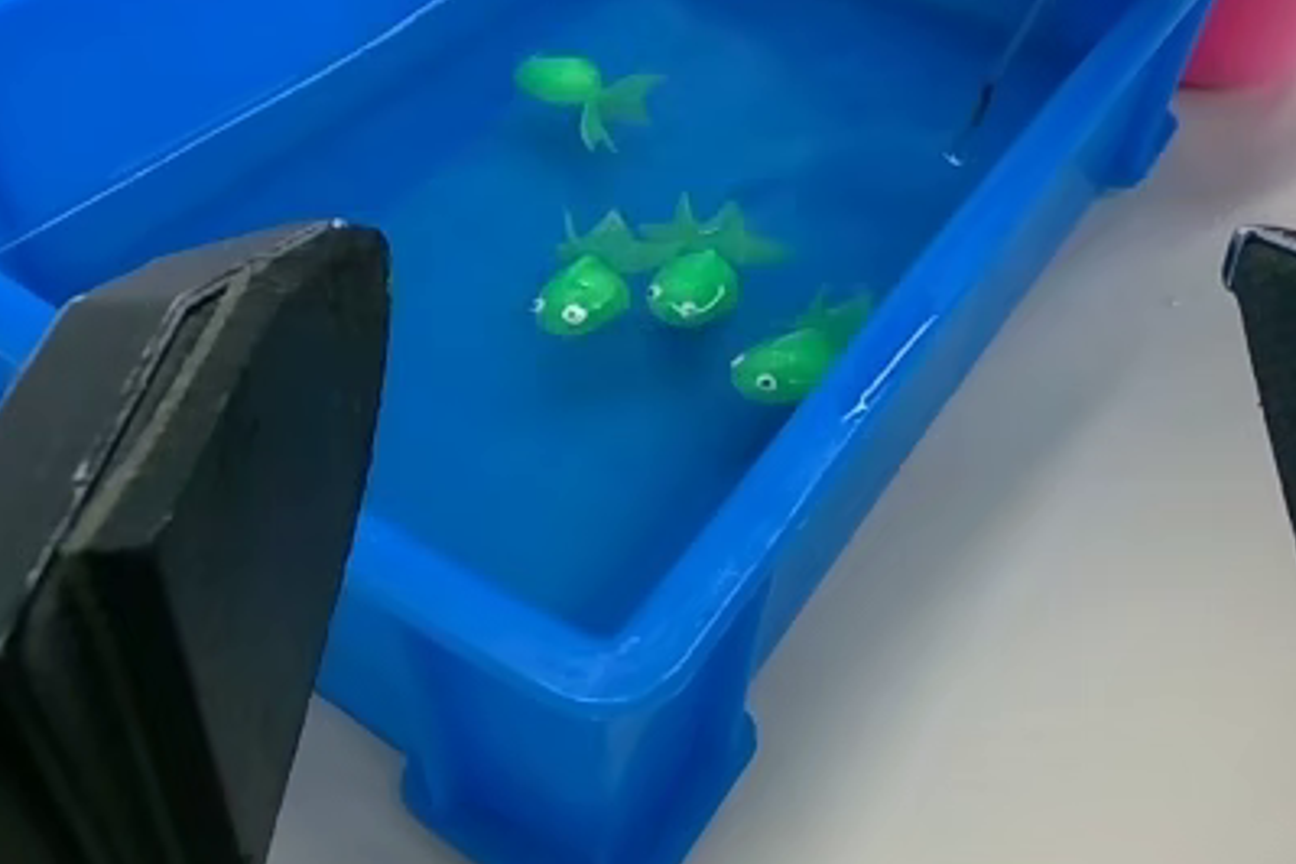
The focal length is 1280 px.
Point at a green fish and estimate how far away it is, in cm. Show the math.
Location: (566, 82)
Endpoints: (517, 87), (643, 117)
Span in the image = √((643 - 517)² + (117 - 87)²) = 130 px
Real span ≈ 3.3 cm
Depth = focal length · real span / span in the image = 1280 · 3.3 / 130 = 32.5 cm
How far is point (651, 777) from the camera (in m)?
0.179
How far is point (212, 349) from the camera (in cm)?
6.7
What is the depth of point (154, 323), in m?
0.070
